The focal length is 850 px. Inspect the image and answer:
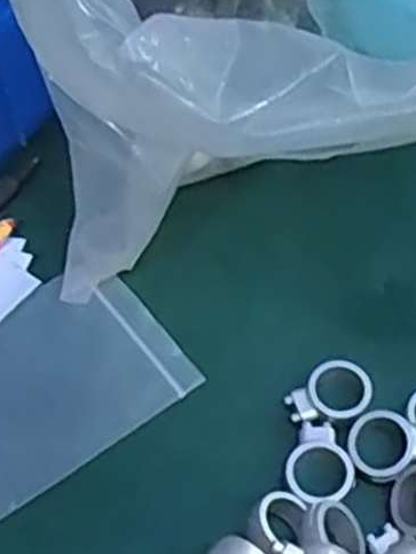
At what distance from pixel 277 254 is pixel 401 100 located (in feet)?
0.391

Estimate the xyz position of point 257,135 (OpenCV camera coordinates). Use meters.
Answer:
(0.016, -0.046, 0.276)

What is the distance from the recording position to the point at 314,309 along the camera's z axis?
14.45 inches

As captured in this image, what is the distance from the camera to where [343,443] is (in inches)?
12.92

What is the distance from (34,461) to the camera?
333 mm

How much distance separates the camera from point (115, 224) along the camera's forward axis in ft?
1.207

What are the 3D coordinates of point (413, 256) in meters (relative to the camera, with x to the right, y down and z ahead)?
(0.093, -0.009, 0.380)

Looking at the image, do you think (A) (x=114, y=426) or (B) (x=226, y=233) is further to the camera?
(B) (x=226, y=233)

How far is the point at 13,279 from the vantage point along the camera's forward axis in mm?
378

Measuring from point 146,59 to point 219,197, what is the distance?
0.159 m

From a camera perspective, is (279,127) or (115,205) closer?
(279,127)

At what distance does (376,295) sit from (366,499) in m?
0.092

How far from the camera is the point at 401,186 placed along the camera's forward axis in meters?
0.393

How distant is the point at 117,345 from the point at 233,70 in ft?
0.458

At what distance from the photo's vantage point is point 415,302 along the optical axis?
36.9 cm

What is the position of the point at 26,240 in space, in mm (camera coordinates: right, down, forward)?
(-81, -17, 395)

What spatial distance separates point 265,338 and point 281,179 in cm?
8.7

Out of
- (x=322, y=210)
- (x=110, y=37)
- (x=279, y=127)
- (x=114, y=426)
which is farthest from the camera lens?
(x=322, y=210)

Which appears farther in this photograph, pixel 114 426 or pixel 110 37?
pixel 114 426

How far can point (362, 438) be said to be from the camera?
32.5cm

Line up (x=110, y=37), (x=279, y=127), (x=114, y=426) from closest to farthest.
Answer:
1. (x=110, y=37)
2. (x=279, y=127)
3. (x=114, y=426)

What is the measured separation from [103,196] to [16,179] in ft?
0.202

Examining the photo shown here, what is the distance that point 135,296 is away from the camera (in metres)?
0.374
